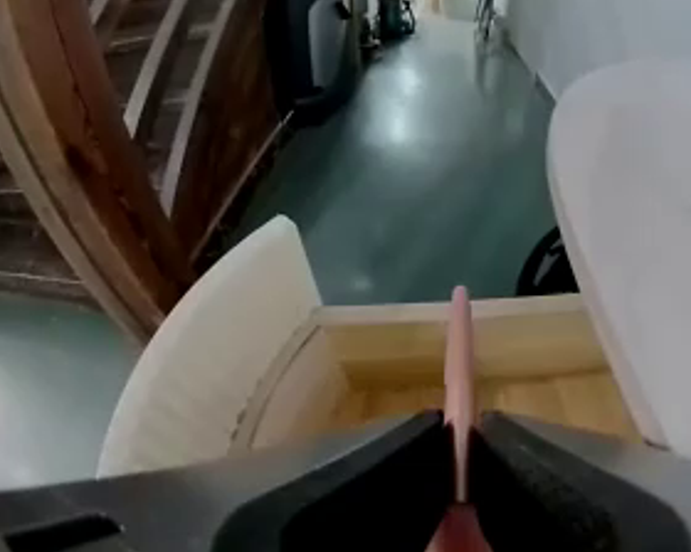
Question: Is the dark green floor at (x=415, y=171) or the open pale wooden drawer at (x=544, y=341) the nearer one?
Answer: Of the dark green floor at (x=415, y=171) and the open pale wooden drawer at (x=544, y=341), the lower depth value goes to the open pale wooden drawer.

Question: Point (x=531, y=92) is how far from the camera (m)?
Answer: In this image, the depth of point (x=531, y=92) is roughly 1.928 metres.

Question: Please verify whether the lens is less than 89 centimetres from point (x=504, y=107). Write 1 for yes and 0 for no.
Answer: 0

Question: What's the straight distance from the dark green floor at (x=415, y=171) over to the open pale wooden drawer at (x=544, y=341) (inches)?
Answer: The segment joining the dark green floor at (x=415, y=171) and the open pale wooden drawer at (x=544, y=341) has a length of 55.1 inches.

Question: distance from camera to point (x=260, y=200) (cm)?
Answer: Point (x=260, y=200) appears at a camera distance of 154.3 centimetres.

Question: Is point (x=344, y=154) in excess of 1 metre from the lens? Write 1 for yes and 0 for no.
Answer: 1

